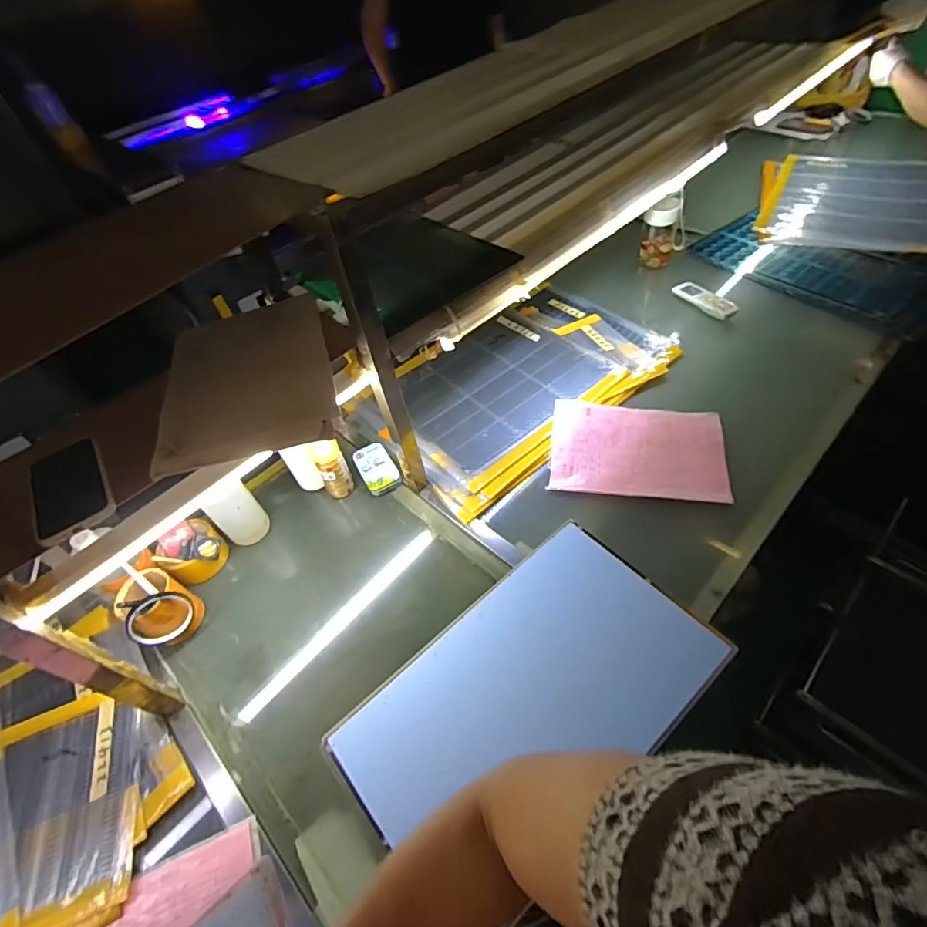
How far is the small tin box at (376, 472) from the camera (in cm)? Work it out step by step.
Opposite edges: (364, 446), (390, 491)
Actual size parallel to the image plane: about 9.8 cm
Apparent size = sqrt((390 - 364)^2 + (491 - 446)^2) = 52 px
Focal length: about 500 px
Depth = focal length * actual size / apparent size = 500 * 9.8 / 52 = 94.2 cm
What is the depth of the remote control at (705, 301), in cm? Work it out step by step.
Opposite edges: (673, 286), (734, 315)
Actual size parallel to the image plane: about 15.6 cm
Apparent size = sqrt((734 - 673)^2 + (315 - 286)^2) = 68 px
Depth = focal length * actual size / apparent size = 500 * 15.6 / 68 = 114.7 cm
